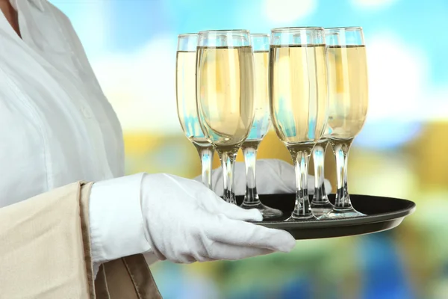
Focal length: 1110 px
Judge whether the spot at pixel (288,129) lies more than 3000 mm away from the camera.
no

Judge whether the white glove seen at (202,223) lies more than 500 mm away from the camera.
yes

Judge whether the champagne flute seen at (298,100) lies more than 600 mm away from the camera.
yes

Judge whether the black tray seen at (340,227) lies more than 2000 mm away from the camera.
no

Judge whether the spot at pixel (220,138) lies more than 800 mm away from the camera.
yes

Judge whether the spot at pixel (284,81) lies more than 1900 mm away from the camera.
no

